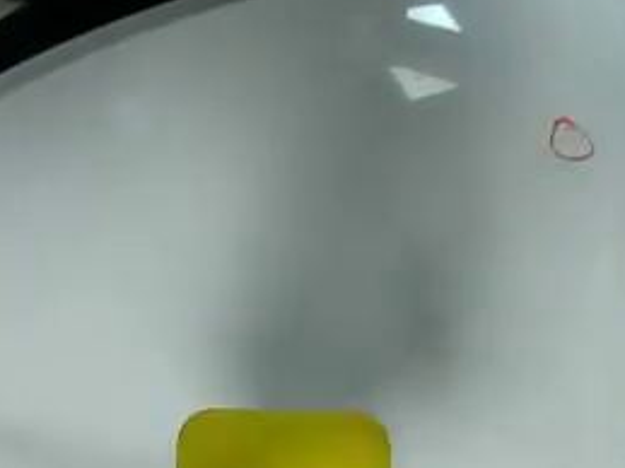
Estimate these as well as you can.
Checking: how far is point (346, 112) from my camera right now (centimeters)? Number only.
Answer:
24.4
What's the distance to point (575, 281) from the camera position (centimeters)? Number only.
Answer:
23.8
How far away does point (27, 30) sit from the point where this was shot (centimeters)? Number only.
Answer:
24.4
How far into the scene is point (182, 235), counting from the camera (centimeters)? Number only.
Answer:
21.4
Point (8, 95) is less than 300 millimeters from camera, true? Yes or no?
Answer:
Yes.
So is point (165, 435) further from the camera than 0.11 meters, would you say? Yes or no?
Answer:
Yes.
